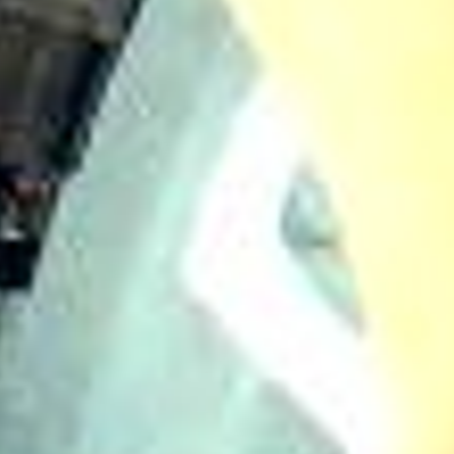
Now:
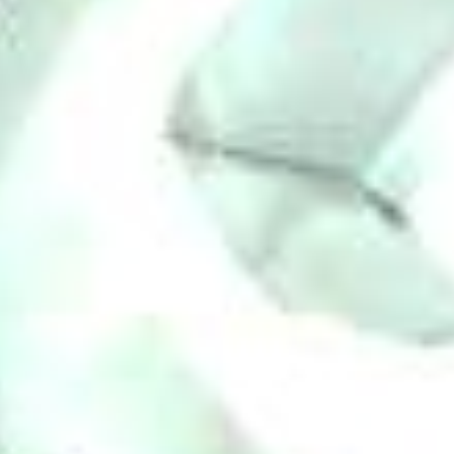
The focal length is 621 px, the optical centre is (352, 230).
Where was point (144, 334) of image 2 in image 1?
[274, 435]
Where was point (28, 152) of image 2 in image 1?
[144, 280]
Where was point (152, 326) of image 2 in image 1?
[281, 426]
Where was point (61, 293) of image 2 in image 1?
[191, 406]
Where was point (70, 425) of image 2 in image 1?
out of view
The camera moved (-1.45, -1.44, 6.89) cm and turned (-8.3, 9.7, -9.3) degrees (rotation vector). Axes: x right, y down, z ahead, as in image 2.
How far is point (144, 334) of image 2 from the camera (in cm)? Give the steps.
Match in image 1: (274, 435)
Lens distortion: too large to triangulate
Estimated depth ≈ 147.7 cm
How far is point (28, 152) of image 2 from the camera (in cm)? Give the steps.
Match in image 1: (144, 280)
Lens distortion: too large to triangulate
Estimated depth ≈ 175.3 cm
